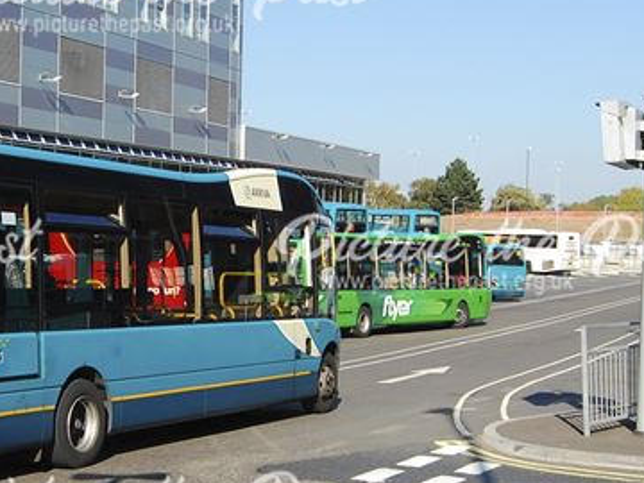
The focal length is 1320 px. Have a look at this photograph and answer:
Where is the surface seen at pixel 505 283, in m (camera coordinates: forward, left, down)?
(60.61, -8.10, 1.89)

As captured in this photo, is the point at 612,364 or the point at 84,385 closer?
the point at 84,385

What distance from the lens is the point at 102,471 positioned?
39.6 ft

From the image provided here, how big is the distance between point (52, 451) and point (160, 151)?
159 feet

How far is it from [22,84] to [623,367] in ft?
126

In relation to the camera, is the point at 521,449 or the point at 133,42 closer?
the point at 521,449

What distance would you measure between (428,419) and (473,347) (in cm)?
1415

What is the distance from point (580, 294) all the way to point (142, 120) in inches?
947

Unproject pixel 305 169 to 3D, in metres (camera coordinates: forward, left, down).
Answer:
(75.80, 1.03, -4.12)

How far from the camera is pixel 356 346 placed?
31.9 meters

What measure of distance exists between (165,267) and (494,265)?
47.5m

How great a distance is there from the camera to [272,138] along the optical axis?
7289 cm

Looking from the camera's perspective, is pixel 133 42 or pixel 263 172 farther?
pixel 133 42

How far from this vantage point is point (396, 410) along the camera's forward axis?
1773 cm

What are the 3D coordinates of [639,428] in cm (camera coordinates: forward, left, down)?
(1456, -334, 199)

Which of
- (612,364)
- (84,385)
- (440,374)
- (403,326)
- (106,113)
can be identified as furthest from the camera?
(106,113)

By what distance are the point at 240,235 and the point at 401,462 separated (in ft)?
11.3

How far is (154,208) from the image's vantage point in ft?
44.6

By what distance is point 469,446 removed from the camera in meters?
14.3

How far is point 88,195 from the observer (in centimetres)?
1251

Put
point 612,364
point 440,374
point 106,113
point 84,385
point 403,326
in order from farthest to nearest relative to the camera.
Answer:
point 106,113 → point 403,326 → point 440,374 → point 612,364 → point 84,385

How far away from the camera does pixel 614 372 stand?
15.2m

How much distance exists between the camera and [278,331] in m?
15.7
